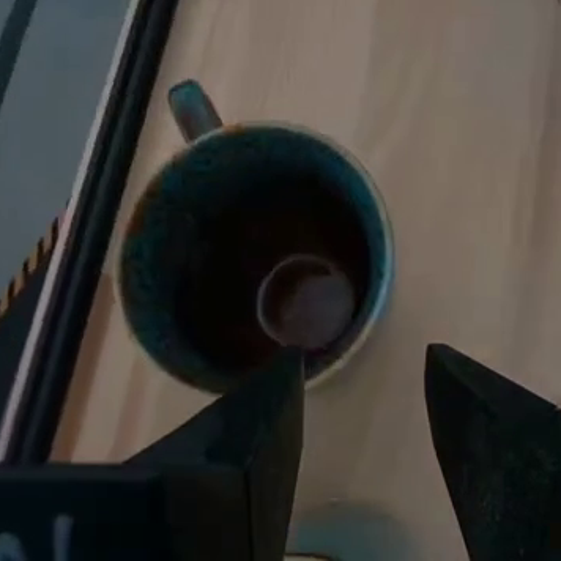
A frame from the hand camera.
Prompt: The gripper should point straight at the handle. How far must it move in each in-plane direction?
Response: Left 6.7 cm, up 5.7 cm

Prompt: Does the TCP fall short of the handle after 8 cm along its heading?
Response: Yes

